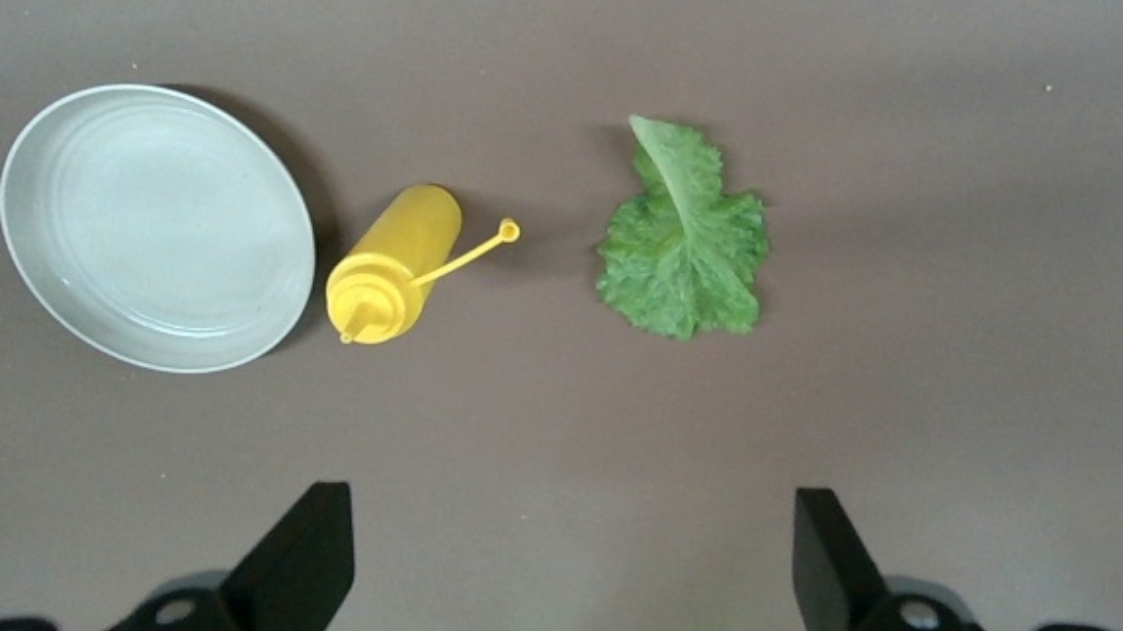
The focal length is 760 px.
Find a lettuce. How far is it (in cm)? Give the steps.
Position in the image: (682, 239)
Edge pixels: (611, 219), (769, 248)
Apparent span = √((769 - 611)² + (248 - 219)²) = 161 px
True span ≈ 10.8 cm
Depth = focal length · true span / apparent span = 760 · 10.8 / 161 = 51.0 cm
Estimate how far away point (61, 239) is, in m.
0.497
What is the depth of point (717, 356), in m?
0.545
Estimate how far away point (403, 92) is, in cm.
47.9
